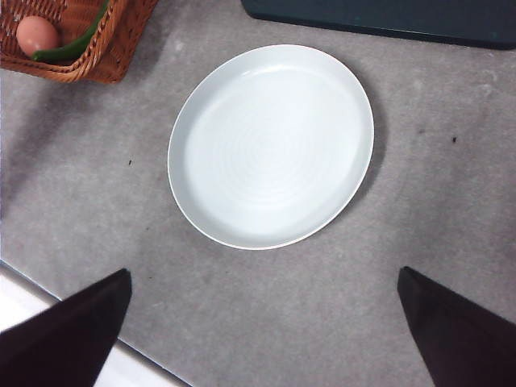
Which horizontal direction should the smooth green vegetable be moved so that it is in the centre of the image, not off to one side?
Right.
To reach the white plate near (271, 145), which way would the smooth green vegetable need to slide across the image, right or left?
Right.
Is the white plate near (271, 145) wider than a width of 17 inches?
No.
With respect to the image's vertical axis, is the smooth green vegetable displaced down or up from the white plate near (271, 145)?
Up.
